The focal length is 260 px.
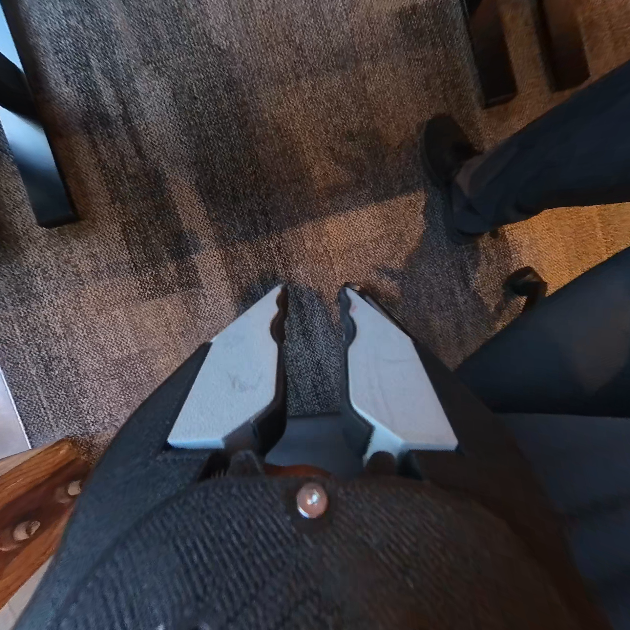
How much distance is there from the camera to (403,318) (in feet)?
2.167

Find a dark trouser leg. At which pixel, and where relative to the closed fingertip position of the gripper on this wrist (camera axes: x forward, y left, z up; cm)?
(545,153), offset (24.5, -34.6, 22.7)

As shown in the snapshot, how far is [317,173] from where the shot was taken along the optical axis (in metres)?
0.627

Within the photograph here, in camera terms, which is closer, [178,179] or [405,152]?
[178,179]

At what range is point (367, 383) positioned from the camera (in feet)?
0.257

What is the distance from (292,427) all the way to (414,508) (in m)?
0.184

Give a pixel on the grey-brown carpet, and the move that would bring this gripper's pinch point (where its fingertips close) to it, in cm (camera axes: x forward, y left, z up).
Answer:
(238, 136), offset (45.5, 17.5, 39.5)

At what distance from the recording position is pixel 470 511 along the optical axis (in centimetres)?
4.9

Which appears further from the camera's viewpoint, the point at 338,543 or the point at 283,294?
the point at 283,294

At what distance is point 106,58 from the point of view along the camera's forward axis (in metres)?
0.576

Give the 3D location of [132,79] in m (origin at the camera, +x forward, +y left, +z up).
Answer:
(0.582, 0.403, 0.518)

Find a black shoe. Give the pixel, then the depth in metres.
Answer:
(443, 150), 0.613 metres

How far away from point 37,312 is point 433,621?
2.745 ft

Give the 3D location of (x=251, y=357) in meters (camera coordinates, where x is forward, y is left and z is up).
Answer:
(0.087, 0.021, -0.014)

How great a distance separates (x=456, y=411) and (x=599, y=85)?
0.533m

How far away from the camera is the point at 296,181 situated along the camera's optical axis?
0.623 metres

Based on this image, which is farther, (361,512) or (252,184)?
(252,184)

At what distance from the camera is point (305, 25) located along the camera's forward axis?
0.609 metres

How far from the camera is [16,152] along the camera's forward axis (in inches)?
21.35

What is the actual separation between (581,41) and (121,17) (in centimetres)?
106.3
